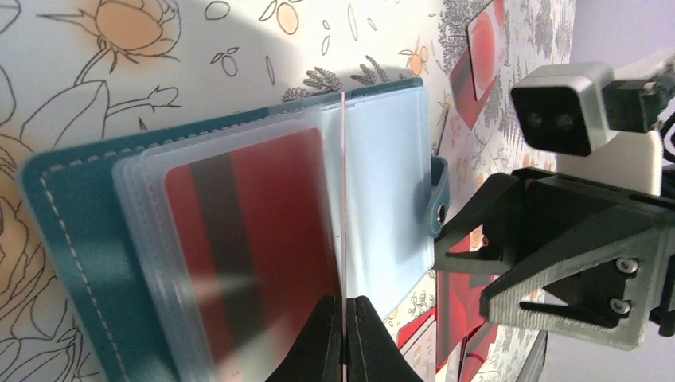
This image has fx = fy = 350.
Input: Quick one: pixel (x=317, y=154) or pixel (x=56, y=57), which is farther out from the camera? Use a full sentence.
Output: Of pixel (x=56, y=57) and pixel (x=317, y=154), the more distant from the viewpoint is pixel (x=317, y=154).
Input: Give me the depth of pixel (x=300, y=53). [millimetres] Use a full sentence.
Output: From where the picture was taken, pixel (x=300, y=53) is about 115 mm away.
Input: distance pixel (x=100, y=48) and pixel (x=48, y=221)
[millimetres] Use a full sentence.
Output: The estimated distance from pixel (x=48, y=221) to pixel (x=100, y=48) is 37 mm.
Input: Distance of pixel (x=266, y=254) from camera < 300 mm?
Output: yes
